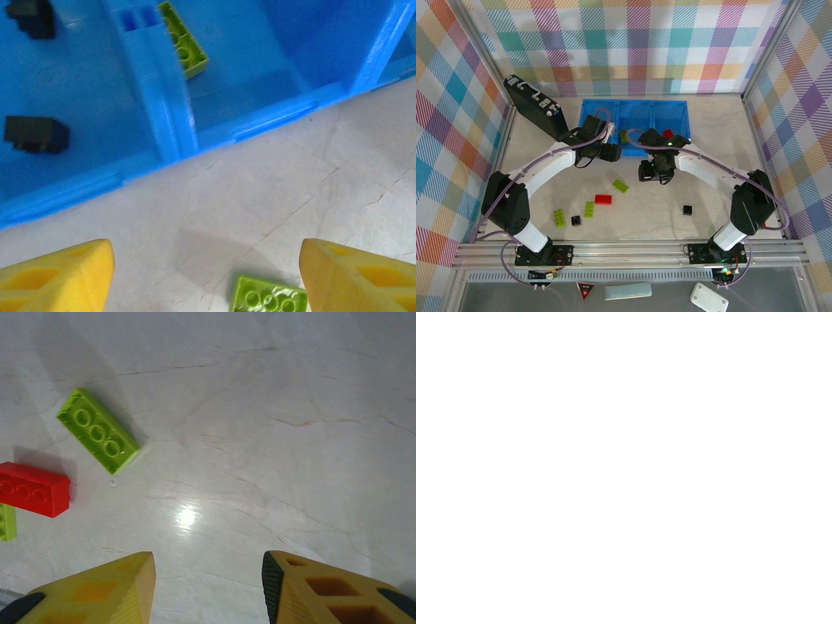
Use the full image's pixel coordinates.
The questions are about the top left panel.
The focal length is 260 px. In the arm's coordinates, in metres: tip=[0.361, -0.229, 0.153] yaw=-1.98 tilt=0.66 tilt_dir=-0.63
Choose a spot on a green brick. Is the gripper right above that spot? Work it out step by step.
Green brick: pixel (183, 40)
Where the gripper would land: (180, 226)
Offset right in the image ≈ 0.000 m
Offset up in the image ≈ 0.157 m
Image right, in the arm's axes = (cos(yaw), sin(yaw)) = (cos(-1.98), sin(-1.98)) = (-0.398, -0.917)
Image up, in the arm's axes = (-sin(yaw), cos(yaw)) = (0.917, -0.398)
Move = offset right · image right + offset up · image up = 0.000 · (-0.398, -0.917) + 0.157 · (0.917, -0.398) = (0.144, -0.062) m
Goal = tip + move = (0.361, -0.229) + (0.144, -0.062) = (0.505, -0.291) m
Distance to move = √(0.144² + (-0.062)²) = 0.157 m
Lined up (within 0.02 m)? 0.157 ≥ 0.02, so no
